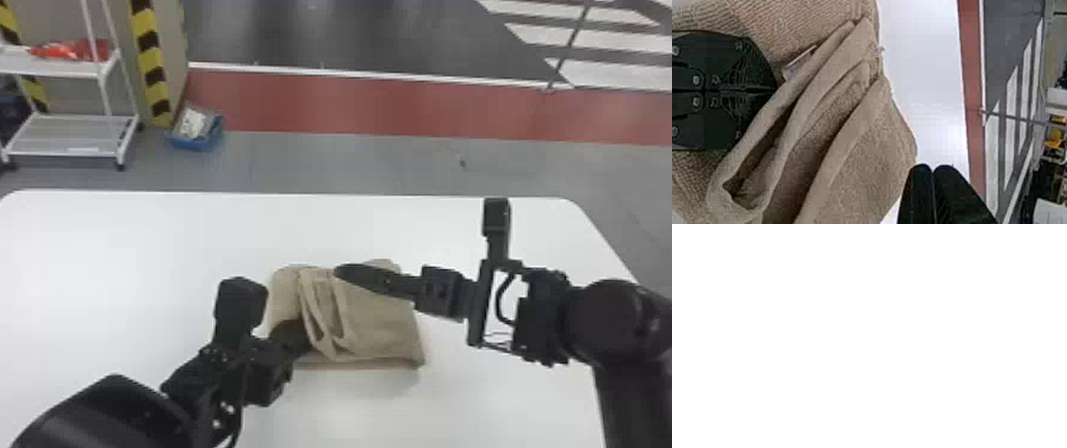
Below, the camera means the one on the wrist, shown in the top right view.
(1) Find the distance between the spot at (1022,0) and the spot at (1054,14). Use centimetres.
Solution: 268.0 cm
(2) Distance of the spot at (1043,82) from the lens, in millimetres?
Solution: 6176 mm
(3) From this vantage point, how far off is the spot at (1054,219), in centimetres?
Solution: 755.6 cm
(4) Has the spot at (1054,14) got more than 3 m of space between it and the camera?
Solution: Yes
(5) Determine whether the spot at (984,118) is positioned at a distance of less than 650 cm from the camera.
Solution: Yes
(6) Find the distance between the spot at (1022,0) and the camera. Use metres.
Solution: 3.759 m
